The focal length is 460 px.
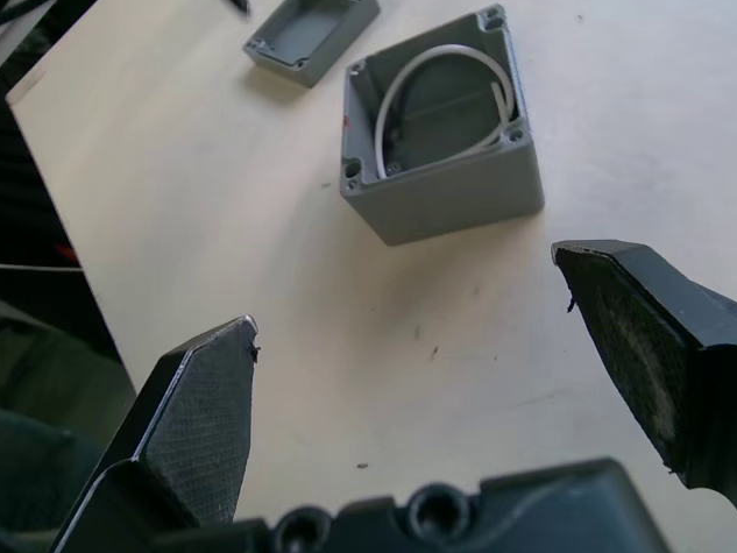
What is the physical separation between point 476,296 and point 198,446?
0.401 ft

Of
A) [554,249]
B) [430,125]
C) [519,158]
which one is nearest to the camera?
[554,249]

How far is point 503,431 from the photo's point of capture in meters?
0.15

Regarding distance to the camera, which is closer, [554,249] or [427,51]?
[554,249]

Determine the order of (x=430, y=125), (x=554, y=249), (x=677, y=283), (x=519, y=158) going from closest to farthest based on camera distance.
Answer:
1. (x=677, y=283)
2. (x=554, y=249)
3. (x=519, y=158)
4. (x=430, y=125)

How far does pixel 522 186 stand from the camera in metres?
0.17

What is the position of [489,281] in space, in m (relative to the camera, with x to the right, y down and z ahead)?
(0.046, 0.002, 0.174)

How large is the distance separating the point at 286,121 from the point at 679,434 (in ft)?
0.79

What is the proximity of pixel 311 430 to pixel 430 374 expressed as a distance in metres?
0.05

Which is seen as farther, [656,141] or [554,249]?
[656,141]

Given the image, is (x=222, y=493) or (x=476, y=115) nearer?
(x=222, y=493)

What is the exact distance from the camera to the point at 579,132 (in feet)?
0.63

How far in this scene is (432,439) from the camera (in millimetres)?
154

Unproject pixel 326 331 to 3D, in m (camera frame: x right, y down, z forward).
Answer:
(-0.017, 0.022, 0.186)

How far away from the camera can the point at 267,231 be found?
0.733ft

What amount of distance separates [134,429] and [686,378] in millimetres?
79

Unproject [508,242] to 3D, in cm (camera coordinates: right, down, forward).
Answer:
(5.5, -1.3, 17.8)

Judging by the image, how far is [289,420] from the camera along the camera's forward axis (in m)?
0.17

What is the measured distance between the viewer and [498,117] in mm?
196

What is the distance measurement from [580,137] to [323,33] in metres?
0.18

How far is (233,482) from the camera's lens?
0.08m

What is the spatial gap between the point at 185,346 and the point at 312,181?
0.16 m

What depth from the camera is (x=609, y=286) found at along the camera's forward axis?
81 mm
